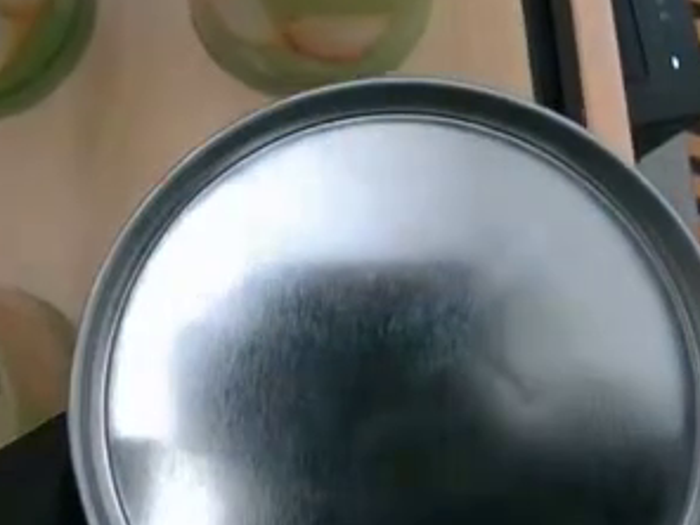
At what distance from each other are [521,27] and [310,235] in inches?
6.10

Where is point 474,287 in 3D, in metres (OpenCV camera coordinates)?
(0.013, 0.003, 0.086)

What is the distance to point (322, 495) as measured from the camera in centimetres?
8.2

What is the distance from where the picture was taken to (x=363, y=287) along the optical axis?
0.09 metres

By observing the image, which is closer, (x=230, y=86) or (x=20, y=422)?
(x=20, y=422)

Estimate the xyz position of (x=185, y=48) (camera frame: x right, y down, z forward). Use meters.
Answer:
(-0.046, -0.059, 0.213)

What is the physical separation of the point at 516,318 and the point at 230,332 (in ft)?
0.10

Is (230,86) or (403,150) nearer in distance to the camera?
(403,150)

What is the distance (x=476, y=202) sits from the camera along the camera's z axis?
0.285 feet

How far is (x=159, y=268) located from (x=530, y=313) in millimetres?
41

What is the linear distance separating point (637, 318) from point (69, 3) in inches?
6.59

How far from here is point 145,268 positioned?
84 millimetres

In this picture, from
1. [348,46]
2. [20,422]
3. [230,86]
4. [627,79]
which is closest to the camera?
[20,422]

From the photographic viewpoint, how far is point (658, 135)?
26.59 inches

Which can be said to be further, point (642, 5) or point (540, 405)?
point (642, 5)

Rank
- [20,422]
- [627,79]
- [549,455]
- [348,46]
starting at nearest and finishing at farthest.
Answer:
[549,455], [20,422], [348,46], [627,79]

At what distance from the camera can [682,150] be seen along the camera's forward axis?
116.2 cm

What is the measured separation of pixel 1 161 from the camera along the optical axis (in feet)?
0.67

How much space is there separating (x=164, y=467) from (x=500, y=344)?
0.04 meters

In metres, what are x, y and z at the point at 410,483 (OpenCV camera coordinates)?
(0.006, 0.024, 0.082)

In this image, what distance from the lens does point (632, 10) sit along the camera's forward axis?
654 millimetres

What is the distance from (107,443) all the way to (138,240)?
0.02 m

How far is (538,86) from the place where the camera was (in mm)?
233
